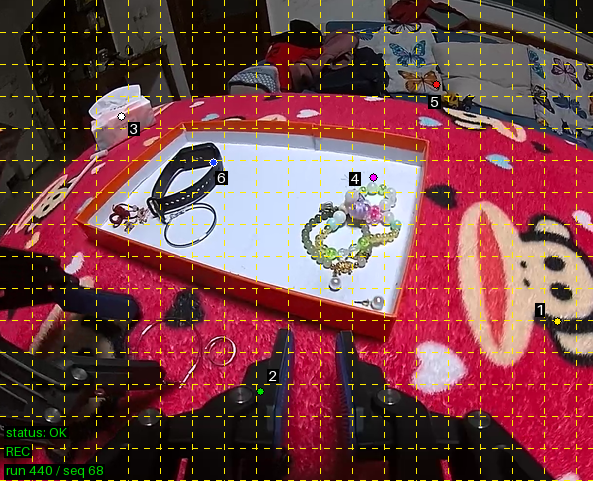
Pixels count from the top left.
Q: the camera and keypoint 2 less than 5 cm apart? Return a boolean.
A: false
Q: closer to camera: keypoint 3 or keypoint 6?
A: keypoint 6
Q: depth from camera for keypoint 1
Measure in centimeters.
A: 13.6 cm
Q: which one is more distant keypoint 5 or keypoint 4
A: keypoint 5
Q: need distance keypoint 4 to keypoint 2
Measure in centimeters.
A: 22.1 cm
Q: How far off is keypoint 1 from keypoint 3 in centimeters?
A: 63.0 cm
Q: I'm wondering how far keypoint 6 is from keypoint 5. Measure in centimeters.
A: 148.6 cm
